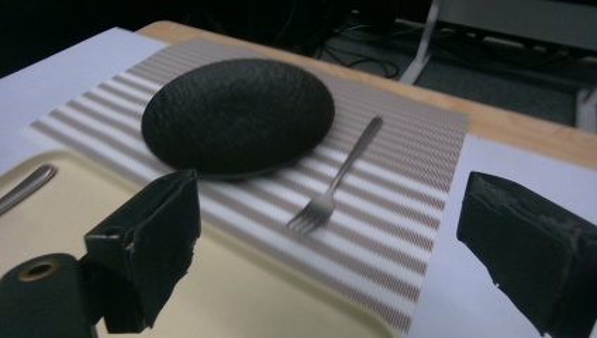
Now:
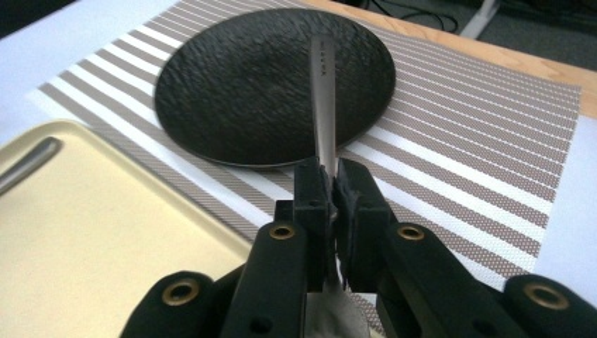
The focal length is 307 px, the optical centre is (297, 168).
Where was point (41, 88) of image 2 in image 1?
[33, 125]
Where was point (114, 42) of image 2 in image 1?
[100, 86]
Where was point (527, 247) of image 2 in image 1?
[430, 223]
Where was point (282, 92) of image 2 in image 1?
[247, 122]
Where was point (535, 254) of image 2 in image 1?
[436, 228]
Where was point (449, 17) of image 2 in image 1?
[391, 63]
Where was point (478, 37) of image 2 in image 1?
[415, 80]
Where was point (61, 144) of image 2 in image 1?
[57, 169]
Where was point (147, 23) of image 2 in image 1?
[129, 70]
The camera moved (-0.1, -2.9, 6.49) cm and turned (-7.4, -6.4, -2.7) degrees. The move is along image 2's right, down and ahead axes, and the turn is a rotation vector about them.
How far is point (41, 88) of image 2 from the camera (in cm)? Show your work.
Same point in image 1: (33, 125)
Lens distortion: small
Corrected for the turn = (33, 125) rotated by (7.4, 6.4, 2.7) degrees = (84, 78)
Disparity in x = 84 − 41 = 43 px
Pixels from centre = 84 − 297 = -213 px
Depth = (focal length × move right − pixels from centre × move ahead) / disparity = (307 × (-0.1) − (-213) × 6.49) / 43 = (-30.7 − (-1382.37)) / 43 = 1351.67 / 43 = 31.4 cm
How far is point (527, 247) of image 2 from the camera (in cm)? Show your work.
Same point in image 1: (430, 223)
Lens distortion: small
Corrected for the turn = (430, 223) rotated by (7.4, 6.4, 2.7) degrees = (468, 192)
Disparity in x = 468 − 527 = -59 px
Pixels from centre = 468 − 297 = 171 px
Depth = (focal length × move right − pixels from centre × move ahead) / disparity = (307 × (-0.1) − 171 × 6.49) / (-59) = (-30.7 − 1109.79) / (-59) = -1140.49 / (-59) = 19.3 cm
